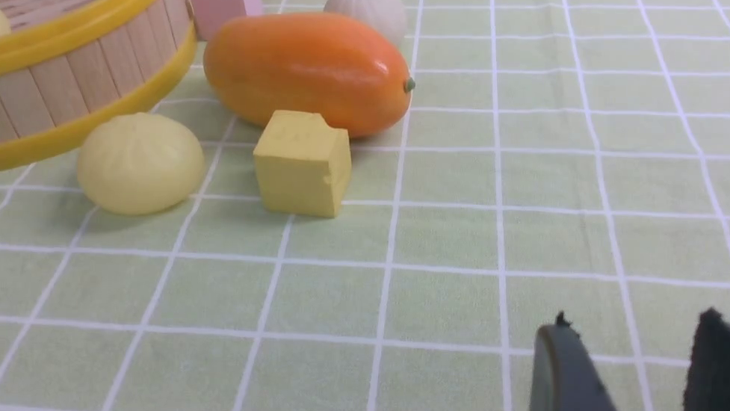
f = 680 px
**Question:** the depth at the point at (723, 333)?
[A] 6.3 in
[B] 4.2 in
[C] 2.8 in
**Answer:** [B]

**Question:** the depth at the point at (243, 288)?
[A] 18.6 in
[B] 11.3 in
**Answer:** [B]

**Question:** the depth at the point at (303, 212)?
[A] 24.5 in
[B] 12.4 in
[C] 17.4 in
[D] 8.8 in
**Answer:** [B]

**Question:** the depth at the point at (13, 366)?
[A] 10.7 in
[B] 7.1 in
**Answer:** [A]

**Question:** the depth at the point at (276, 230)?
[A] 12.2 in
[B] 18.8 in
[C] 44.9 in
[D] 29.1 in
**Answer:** [A]

